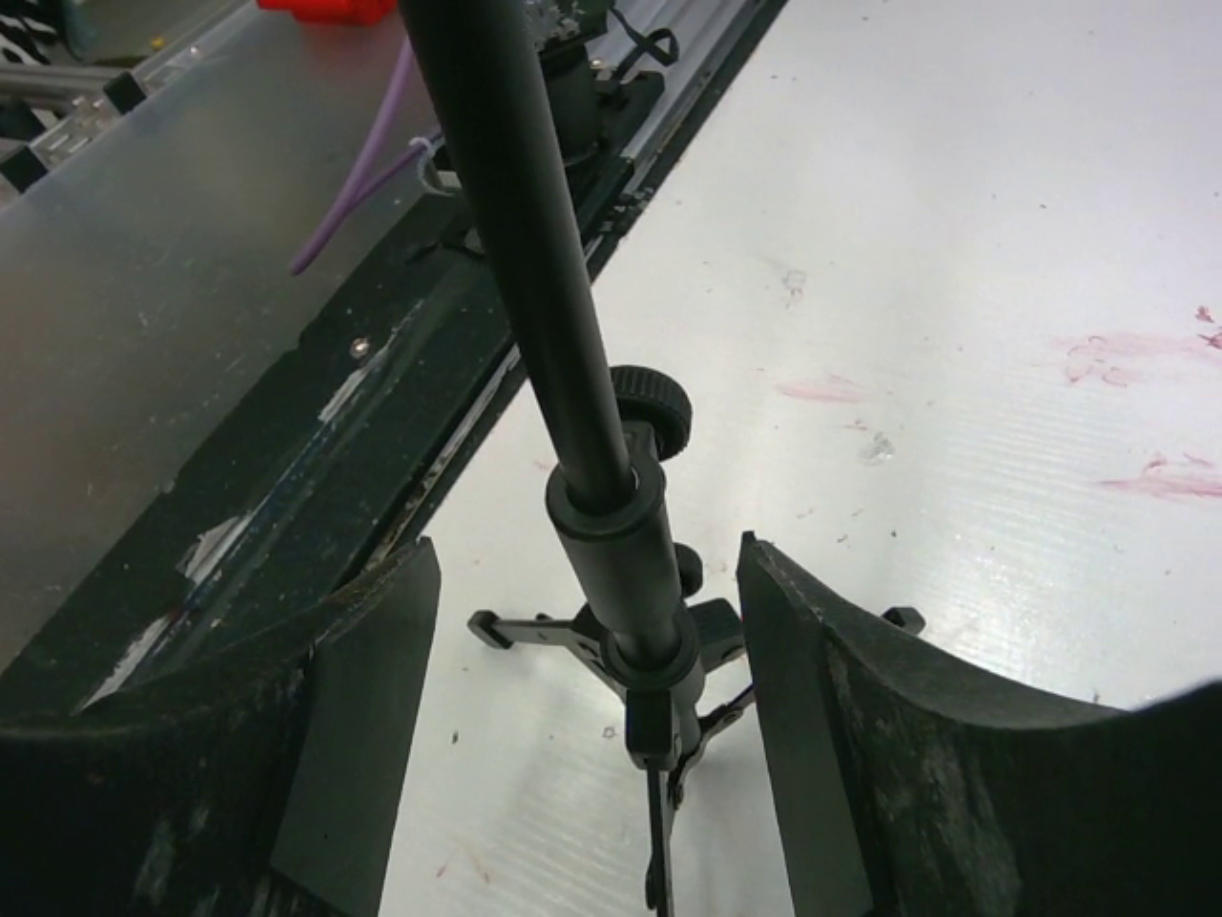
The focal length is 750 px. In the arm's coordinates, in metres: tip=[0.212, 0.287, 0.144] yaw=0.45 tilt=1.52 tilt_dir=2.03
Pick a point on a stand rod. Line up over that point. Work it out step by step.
Stand rod: at (472, 46)
Spot straight below the gripper: (585, 561)
Error right in the image ≈ 0.011 m (measured in the arm's xy plane; from this camera angle, the point appears left of the landing spot)
Error up in the image ≈ -0.005 m (measured in the arm's xy plane; from this camera angle, the point appears above the landing spot)
Image right, in the arm's axes = (cos(yaw), sin(yaw)) = (cos(0.45), sin(0.45)) = (0.900, 0.435)
Image up, in the arm's axes = (-sin(yaw), cos(yaw)) = (-0.435, 0.900)
Move = error right × image right + error up × image up = 0.011 × (0.900, 0.435) + (-0.005) × (-0.435, 0.900) = (0.012, 0.000) m
Goal = tip + move = (0.212, 0.287) + (0.012, 0.000) = (0.224, 0.287) m
Distance to move = √(0.012² + 0.000²) = 0.012 m
Already lined up (within 0.02 m)? 0.012 < 0.02, so yes
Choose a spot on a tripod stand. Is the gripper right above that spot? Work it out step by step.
Tripod stand: at (617, 421)
Spot straight below the gripper: (585, 561)
Error right in the image ≈ 0.014 m
Error up in the image ≈ -0.003 m
Image right, in the arm's axes = (cos(yaw), sin(yaw)) = (cos(0.45), sin(0.45)) = (0.900, 0.435)
Image up, in the arm's axes = (-sin(yaw), cos(yaw)) = (-0.435, 0.900)
Move = error right × image right + error up × image up = 0.014 × (0.900, 0.435) + (-0.003) × (-0.435, 0.900) = (0.014, 0.003) m
Goal = tip + move = (0.212, 0.287) + (0.014, 0.003) = (0.226, 0.290) m
Distance to move = √(0.014² + 0.003²) = 0.014 m
Lined up (within 0.02 m)? 0.014 < 0.02, so yes
